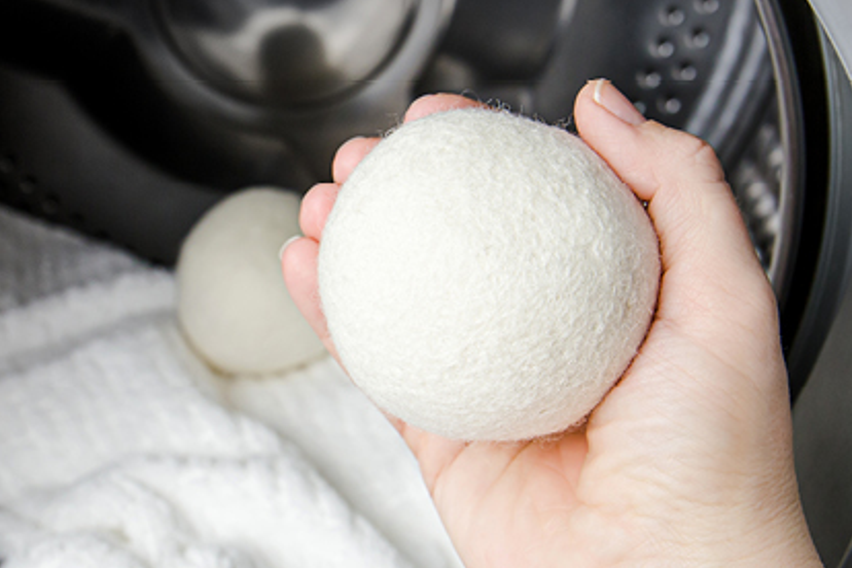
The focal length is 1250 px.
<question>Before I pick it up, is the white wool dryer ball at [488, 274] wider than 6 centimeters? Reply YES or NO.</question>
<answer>YES</answer>
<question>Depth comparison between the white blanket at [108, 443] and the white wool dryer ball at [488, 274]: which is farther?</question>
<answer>The white blanket lies farther out.</answer>
